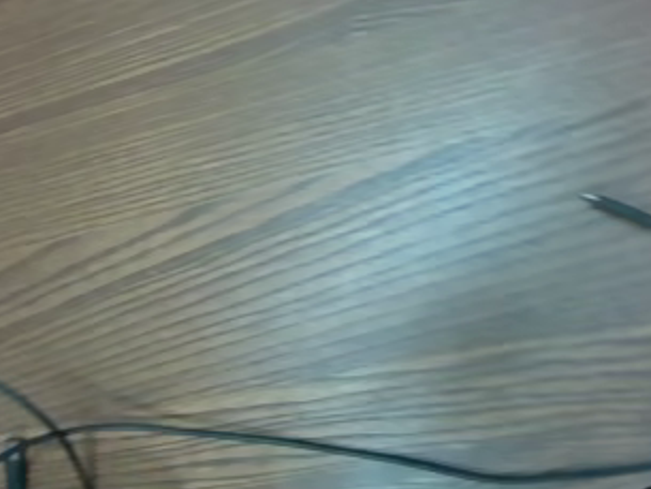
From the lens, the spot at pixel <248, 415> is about 423 mm away.
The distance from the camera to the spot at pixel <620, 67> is 401 mm.
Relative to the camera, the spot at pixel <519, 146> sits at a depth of 407 mm.
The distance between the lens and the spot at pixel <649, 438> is 384 mm.
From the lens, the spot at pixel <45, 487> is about 443 mm away.
